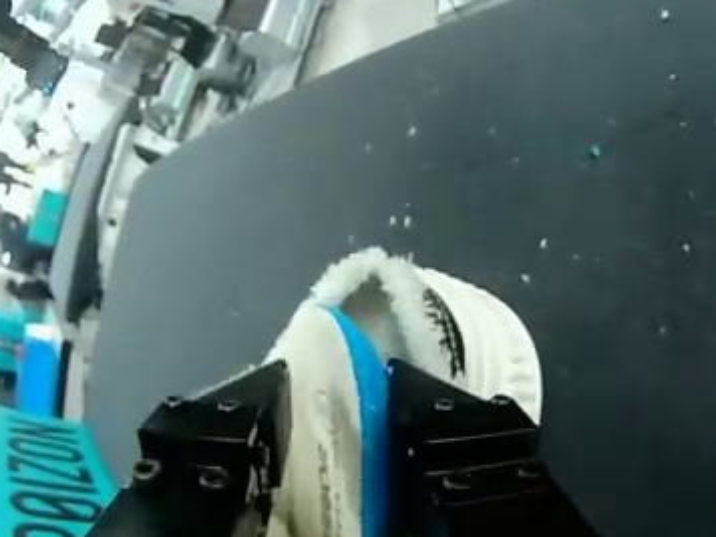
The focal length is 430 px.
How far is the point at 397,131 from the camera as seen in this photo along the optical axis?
193mm

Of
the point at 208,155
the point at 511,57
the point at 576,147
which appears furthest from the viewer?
the point at 208,155

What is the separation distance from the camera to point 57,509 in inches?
11.25

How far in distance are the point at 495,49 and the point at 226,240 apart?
0.688 ft

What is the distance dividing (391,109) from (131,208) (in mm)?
435

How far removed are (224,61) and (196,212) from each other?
80.26 inches

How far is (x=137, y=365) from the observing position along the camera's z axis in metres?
0.35

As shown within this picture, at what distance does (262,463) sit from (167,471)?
0.02 metres

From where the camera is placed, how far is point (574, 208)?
0.13 meters

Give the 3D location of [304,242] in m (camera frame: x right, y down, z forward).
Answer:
(-0.028, -0.013, 0.221)

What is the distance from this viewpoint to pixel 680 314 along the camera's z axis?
0.316ft

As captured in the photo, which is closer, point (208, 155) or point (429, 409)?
point (429, 409)

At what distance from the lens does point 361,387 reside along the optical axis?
0.333 feet

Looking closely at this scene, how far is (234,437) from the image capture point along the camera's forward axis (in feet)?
0.24

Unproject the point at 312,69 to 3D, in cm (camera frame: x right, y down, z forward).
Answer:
(-19.3, -86.4, 170.5)

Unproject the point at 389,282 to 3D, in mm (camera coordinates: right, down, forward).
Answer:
(9, 4, 117)

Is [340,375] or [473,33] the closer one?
[340,375]

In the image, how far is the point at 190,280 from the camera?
30.9 cm

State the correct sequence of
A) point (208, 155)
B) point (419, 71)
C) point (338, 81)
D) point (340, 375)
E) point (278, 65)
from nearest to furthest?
point (340, 375)
point (419, 71)
point (338, 81)
point (208, 155)
point (278, 65)

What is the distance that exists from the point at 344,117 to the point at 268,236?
0.269ft

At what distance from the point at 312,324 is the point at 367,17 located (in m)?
1.75

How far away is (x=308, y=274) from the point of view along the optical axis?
0.21 meters

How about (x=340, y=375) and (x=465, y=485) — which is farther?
(x=340, y=375)
